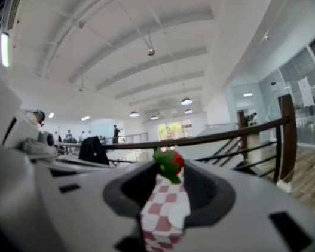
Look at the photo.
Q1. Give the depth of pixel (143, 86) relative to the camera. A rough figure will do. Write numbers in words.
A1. Four hundred eighty-four centimetres

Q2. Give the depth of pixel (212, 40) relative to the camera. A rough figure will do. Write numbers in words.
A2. One hundred sixty-three centimetres

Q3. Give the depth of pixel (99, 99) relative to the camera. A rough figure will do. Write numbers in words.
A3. Four hundred eighty-six centimetres

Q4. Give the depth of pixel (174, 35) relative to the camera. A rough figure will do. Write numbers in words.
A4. One hundred eighty-one centimetres

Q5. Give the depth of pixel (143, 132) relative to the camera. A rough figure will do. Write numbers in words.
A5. Five hundred seventy centimetres

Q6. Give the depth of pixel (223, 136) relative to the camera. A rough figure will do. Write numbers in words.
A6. Sixty-nine centimetres

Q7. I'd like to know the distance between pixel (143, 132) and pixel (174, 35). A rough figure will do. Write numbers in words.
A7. Five hundred nine centimetres

